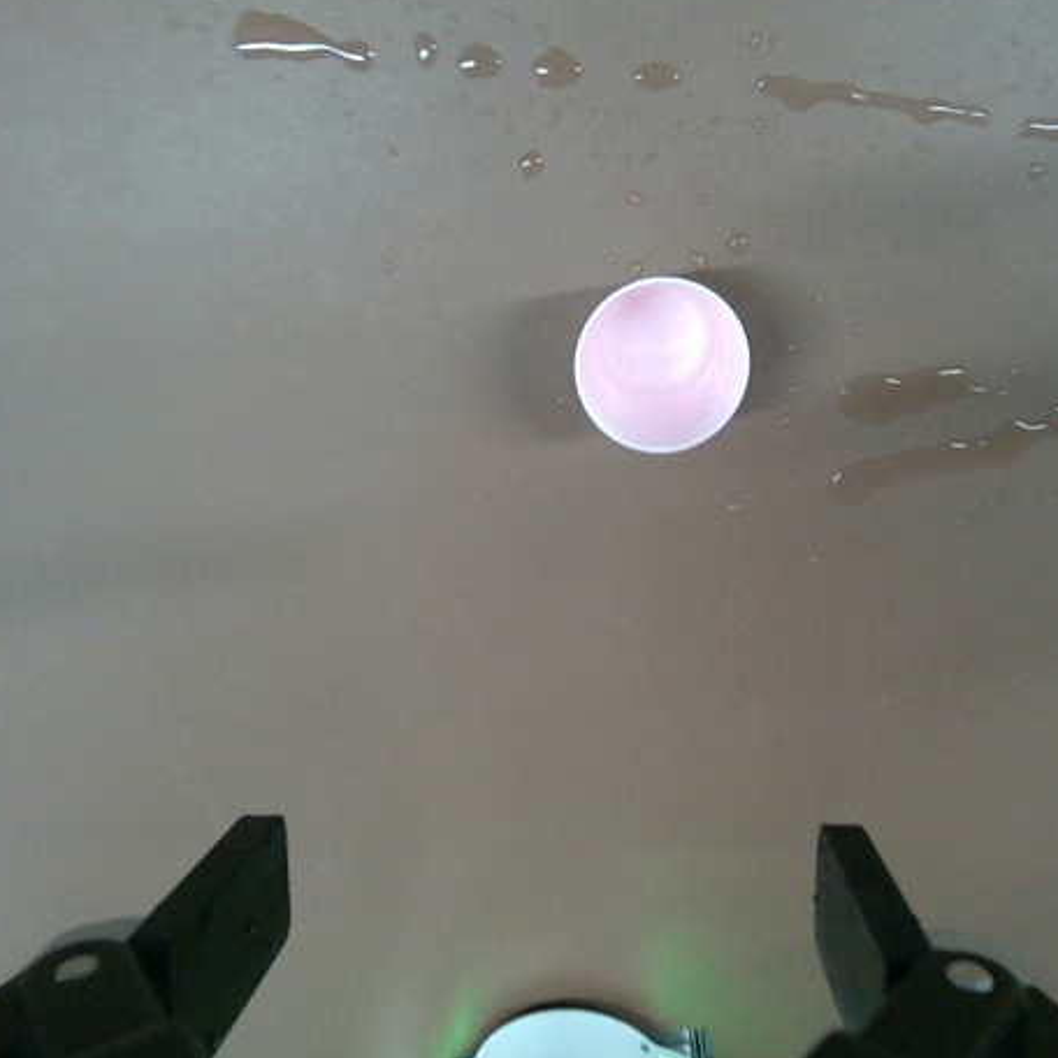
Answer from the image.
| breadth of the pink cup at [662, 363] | 0.085 metres. |
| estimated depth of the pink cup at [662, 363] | 0.453 metres. |
